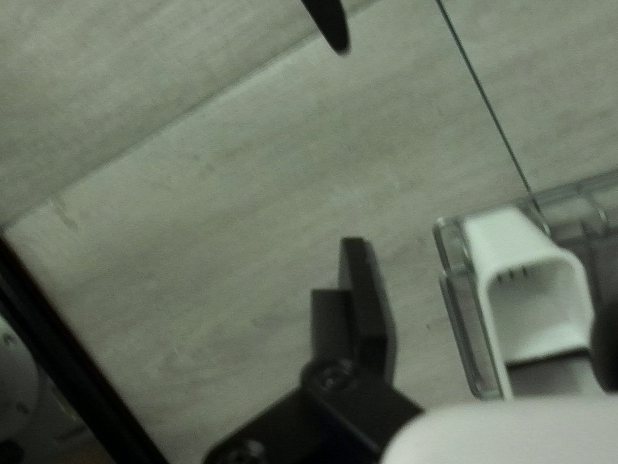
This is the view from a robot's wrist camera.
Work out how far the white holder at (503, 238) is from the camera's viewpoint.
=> 303 millimeters.
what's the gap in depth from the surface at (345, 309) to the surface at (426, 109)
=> 218 millimeters.
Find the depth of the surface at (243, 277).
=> 392 millimeters.
